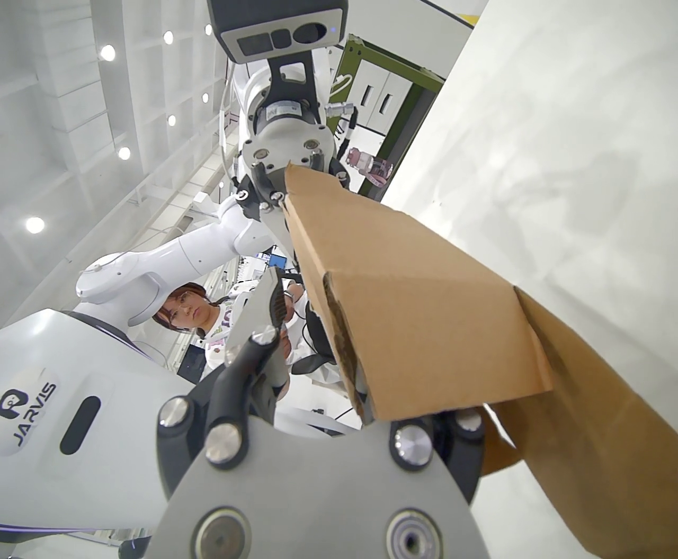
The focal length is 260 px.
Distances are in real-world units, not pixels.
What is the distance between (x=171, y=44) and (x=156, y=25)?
0.40 meters

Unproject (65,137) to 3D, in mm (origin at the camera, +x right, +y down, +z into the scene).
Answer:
(-3616, -1694, 3095)

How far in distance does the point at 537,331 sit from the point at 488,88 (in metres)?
0.35

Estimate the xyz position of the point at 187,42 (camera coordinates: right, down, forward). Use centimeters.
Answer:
(-260.6, -394.6, 420.8)

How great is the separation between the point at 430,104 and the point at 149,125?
5.23 metres

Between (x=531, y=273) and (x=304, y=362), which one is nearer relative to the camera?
(x=531, y=273)

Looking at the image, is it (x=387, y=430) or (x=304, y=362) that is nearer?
(x=387, y=430)

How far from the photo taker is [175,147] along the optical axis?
502.5 centimetres

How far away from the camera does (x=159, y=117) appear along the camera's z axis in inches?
171.21

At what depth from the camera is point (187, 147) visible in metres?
5.28

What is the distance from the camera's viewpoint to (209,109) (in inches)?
216.93

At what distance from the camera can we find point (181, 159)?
5.19 metres

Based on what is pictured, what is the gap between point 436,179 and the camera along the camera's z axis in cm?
38.3

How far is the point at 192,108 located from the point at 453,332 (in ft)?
21.68

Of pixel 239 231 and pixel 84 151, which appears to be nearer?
pixel 239 231

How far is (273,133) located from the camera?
0.19 metres

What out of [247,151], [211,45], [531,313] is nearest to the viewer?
[531,313]

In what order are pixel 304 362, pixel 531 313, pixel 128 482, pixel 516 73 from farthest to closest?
pixel 304 362 > pixel 128 482 > pixel 516 73 > pixel 531 313

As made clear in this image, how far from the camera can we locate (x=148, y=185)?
4.63 metres

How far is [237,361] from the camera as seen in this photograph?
7.6 cm

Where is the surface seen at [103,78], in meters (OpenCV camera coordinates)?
(-3.371, -2.708, 3.364)

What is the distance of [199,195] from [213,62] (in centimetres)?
278.3

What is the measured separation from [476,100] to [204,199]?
18.607 feet
